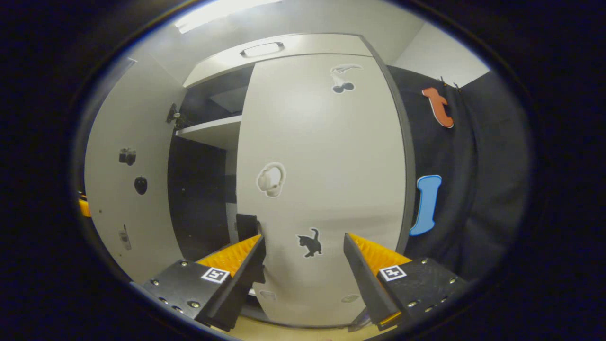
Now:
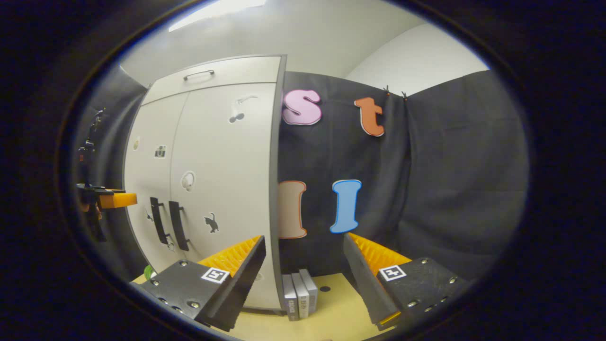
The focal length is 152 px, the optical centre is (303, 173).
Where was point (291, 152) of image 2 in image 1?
hidden
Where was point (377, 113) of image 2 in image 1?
[443, 104]
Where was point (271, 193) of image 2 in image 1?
[408, 193]
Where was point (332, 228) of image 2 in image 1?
[412, 230]
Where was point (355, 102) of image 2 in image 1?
[423, 92]
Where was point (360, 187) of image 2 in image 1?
[440, 183]
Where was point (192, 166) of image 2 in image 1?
[280, 156]
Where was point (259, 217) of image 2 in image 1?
[389, 227]
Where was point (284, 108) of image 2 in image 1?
hidden
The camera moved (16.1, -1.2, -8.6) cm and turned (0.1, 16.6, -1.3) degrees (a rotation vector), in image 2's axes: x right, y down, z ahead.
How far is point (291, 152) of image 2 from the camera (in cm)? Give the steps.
In image 1: hidden, so can't triangulate
Depth ≈ 66.6 cm
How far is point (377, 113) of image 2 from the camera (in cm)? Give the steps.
In image 1: (443, 104)
Lens distortion: too large to triangulate
Depth ≈ 74.6 cm
